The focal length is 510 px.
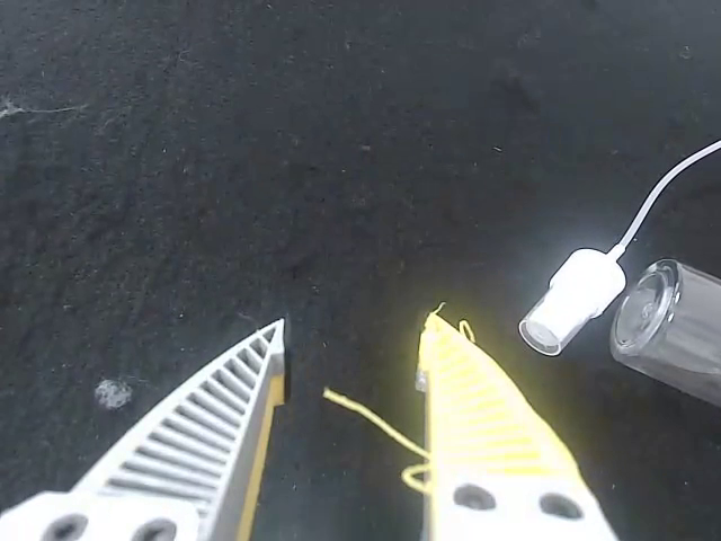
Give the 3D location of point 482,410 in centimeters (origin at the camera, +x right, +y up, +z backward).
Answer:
(2.6, -2.9, -10.0)

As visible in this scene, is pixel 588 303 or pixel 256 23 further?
pixel 256 23

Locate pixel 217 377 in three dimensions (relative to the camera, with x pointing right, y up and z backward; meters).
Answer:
(-0.028, -0.024, -0.110)

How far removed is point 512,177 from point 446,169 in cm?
3.1

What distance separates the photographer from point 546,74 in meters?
0.28

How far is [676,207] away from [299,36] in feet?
0.69

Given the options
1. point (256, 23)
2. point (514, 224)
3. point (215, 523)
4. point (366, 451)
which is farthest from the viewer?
point (256, 23)

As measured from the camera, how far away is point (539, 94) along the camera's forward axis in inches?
10.80

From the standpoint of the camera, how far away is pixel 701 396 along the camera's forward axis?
0.577ft

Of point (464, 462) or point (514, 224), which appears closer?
point (464, 462)

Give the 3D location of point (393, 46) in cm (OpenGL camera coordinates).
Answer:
(2.6, 12.0, -28.4)

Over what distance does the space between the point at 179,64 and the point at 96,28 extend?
0.176ft

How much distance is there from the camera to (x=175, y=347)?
0.19 meters

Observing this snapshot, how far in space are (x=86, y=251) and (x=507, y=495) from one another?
18.4 centimetres

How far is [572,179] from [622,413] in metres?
0.11

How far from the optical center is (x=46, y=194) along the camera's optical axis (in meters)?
0.22

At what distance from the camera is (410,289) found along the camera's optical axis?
206 mm

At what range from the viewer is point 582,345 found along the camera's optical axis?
199 mm

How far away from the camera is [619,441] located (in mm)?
181

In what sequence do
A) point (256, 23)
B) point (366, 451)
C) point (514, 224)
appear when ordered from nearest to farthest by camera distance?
1. point (366, 451)
2. point (514, 224)
3. point (256, 23)

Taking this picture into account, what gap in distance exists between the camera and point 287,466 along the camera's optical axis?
16.8 centimetres

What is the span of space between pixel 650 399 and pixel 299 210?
154 millimetres

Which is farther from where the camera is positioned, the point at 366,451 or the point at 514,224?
the point at 514,224
